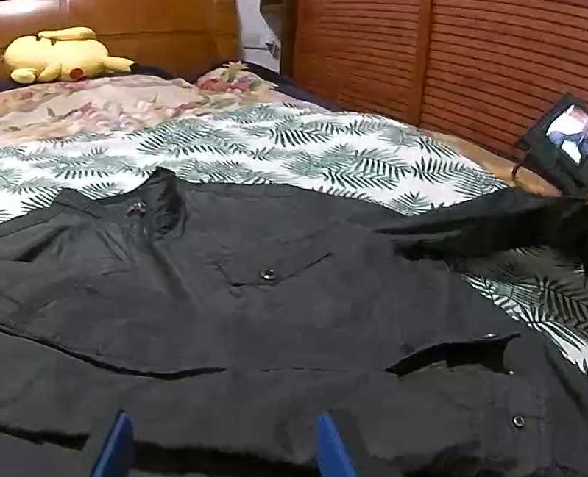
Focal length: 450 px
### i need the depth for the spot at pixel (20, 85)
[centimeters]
The z-distance from the camera to the spot at pixel (20, 85) is 131.2 cm.

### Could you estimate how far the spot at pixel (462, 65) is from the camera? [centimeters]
The depth at the spot at pixel (462, 65) is 101.8 cm.

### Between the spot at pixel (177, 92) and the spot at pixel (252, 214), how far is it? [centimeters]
The direct distance between the spot at pixel (252, 214) and the spot at pixel (177, 92) works out to 104.3 cm.

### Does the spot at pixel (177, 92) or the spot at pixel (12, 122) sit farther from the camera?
Looking at the spot at pixel (177, 92) and the spot at pixel (12, 122), the one further back is the spot at pixel (177, 92).

